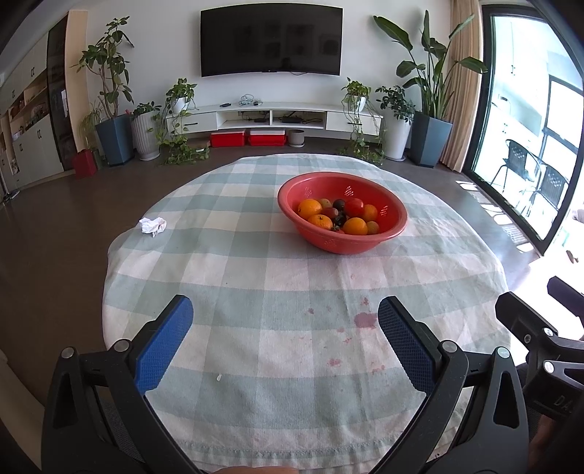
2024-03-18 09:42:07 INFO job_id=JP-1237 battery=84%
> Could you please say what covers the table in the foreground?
The table is covered with a pale checked tablecloth.
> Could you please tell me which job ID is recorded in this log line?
The job ID is JP-1237.
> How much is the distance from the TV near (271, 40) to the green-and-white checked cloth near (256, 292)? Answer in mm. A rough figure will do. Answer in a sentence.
The actual distance between the TV near (271, 40) and the green-and-white checked cloth near (256, 292) is close to 2270 millimeters.
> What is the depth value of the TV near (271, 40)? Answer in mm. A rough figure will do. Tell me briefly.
The depth of the TV near (271, 40) is 1534 millimeters.
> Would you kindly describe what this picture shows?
The picture shows a living space with a cloth-covered table holding a container of round fruit, a television and potted plants behind it, and black gripper parts at the edges of the view.
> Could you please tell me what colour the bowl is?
The bowl is red.
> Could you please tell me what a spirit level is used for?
A spirit level is used to check whether a surface is perfectly horizontal or vertical.
